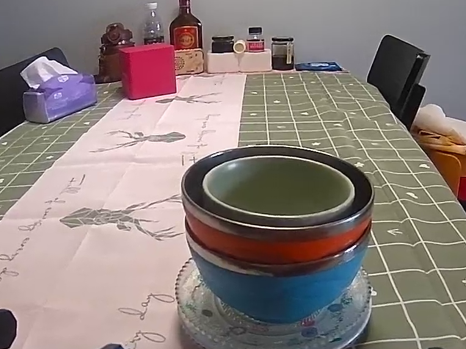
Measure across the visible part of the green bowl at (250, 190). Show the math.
True size: about 9.8 cm
Opposite edges: (203, 190), (354, 190)
Size in pixels = 354 - 203 = 151 px
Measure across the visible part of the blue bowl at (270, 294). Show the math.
True size: about 9.9 cm
Opposite edges: (202, 277), (353, 278)
Size in pixels = sqrt((353 - 202)^2 + (278 - 277)^2) = 151 px
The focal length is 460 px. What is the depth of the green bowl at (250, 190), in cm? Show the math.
Depth = focal length * true size / size in pixels = 460 * 9.8 / 151 = 29.9 cm
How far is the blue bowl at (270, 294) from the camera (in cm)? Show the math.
Depth = focal length * true size / size in pixels = 460 * 9.9 / 151 = 30.2 cm
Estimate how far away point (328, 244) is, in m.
0.27
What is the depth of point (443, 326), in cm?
33.8
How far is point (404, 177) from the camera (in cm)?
60.4
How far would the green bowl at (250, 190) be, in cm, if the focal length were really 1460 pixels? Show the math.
Depth = focal length * true size / size in pixels = 1460 * 9.8 / 151 = 94.8 cm
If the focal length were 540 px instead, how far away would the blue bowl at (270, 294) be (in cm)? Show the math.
Depth = focal length * true size / size in pixels = 540 * 9.9 / 151 = 35.4 cm
